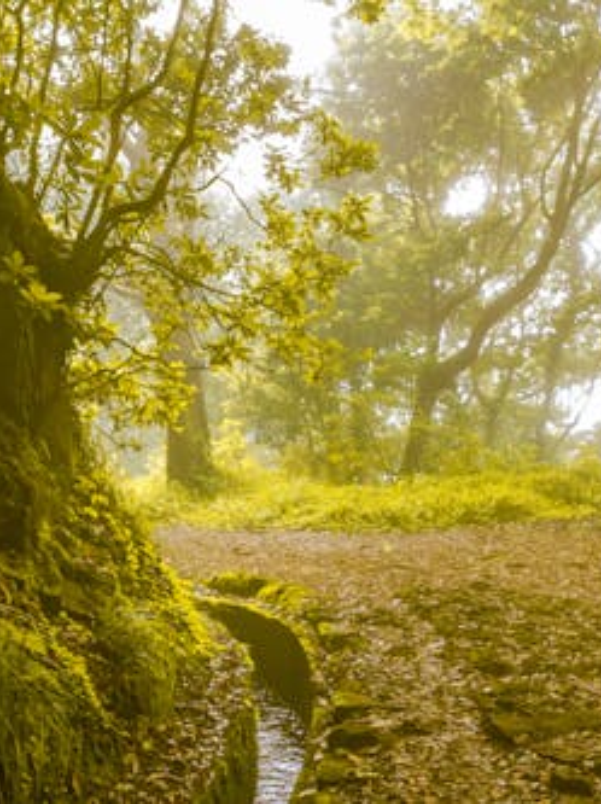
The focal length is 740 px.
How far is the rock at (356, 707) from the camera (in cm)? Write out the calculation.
Opposite edges: (330, 707), (377, 705)
Real span ~ 30.7 cm
Apparent span = sqrt((377 - 330)**2 + (707 - 705)**2) = 47 px
Depth = focal length * real span / apparent span = 740 * 30.7 / 47 = 483.4 cm
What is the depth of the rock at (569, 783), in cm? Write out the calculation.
Opposite edges: (548, 783), (594, 783)
Real span ~ 22.9 cm
Apparent span = 594 - 548 = 46 px
Depth = focal length * real span / apparent span = 740 * 22.9 / 46 = 368.4 cm
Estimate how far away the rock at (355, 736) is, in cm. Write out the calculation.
Opposite edges: (327, 736), (382, 736)
Real span ~ 33.0 cm
Apparent span = 382 - 327 = 55 px
Depth = focal length * real span / apparent span = 740 * 33.0 / 55 = 444.0 cm
